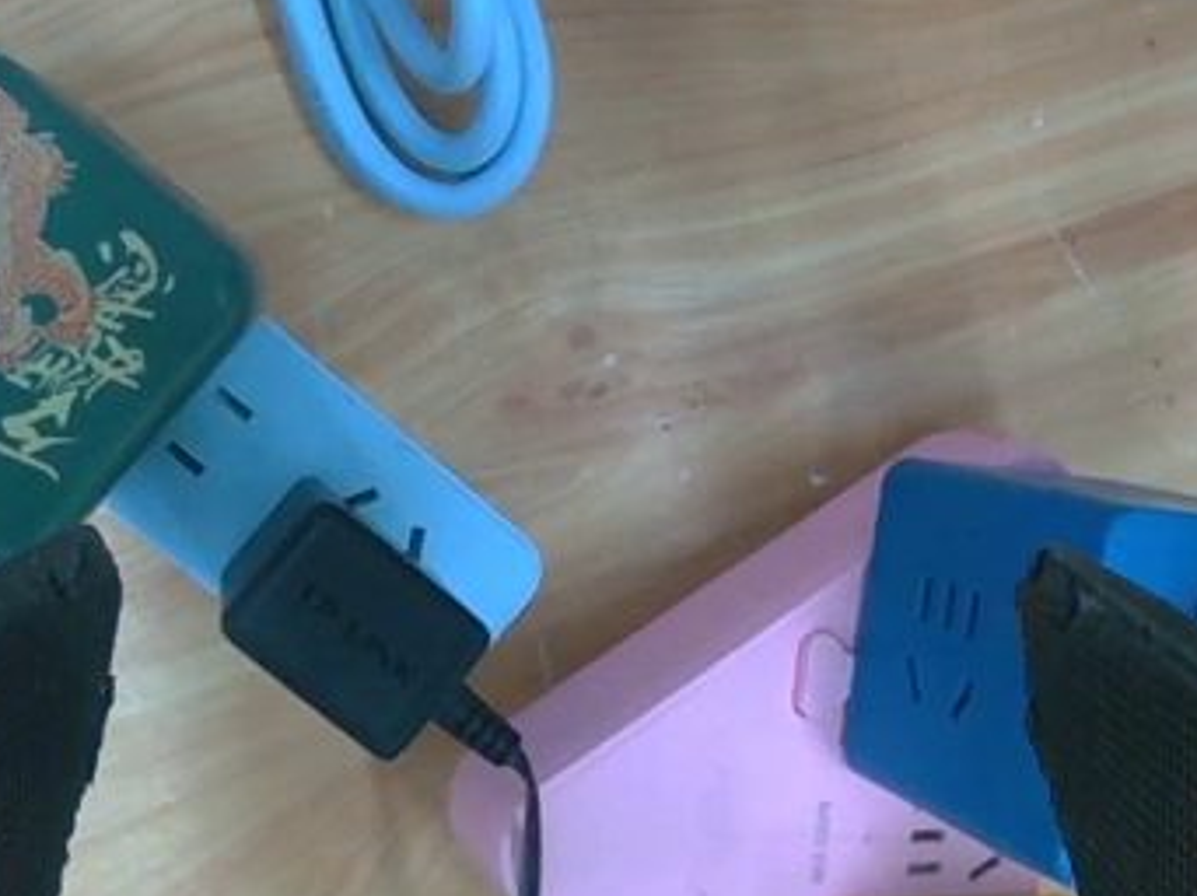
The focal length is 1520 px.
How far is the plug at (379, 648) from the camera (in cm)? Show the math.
Actual size ≈ 2.6 cm
Edges: (322, 715), (436, 582)
Size in the image = √((436 - 322)² + (715 - 582)²) = 175 px
Distance from the camera = focal length × actual size / size in the image = 1520 × 2.6 / 175 = 22.6 cm
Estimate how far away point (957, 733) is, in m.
0.25
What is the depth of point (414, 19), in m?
0.29
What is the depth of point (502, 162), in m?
0.28
